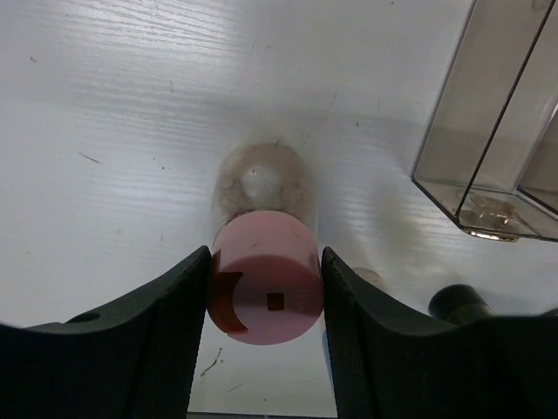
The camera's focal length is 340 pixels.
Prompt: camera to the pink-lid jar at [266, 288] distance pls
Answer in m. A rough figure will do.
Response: 0.13 metres.

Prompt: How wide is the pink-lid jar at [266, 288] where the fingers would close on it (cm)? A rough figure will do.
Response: 4 centimetres.

